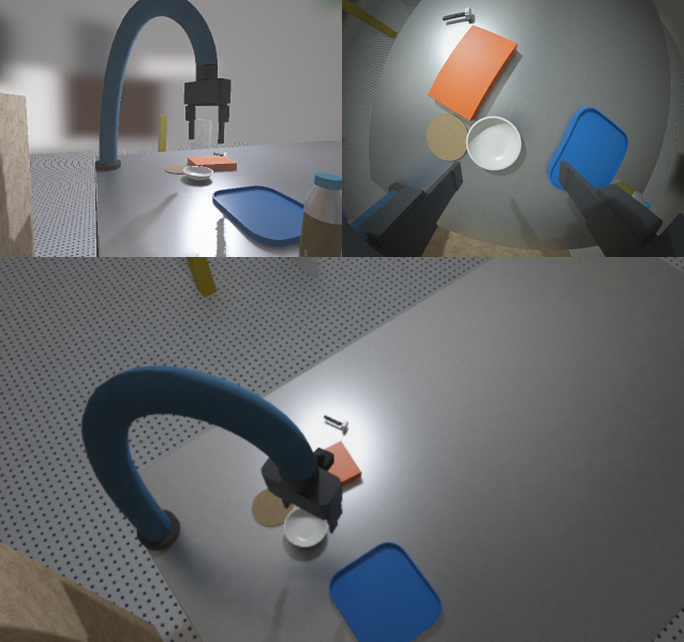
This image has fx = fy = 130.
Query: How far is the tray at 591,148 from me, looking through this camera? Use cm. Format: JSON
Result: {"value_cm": 25.4}
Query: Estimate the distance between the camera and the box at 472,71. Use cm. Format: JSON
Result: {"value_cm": 20.3}
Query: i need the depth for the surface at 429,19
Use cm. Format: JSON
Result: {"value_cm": 20.0}
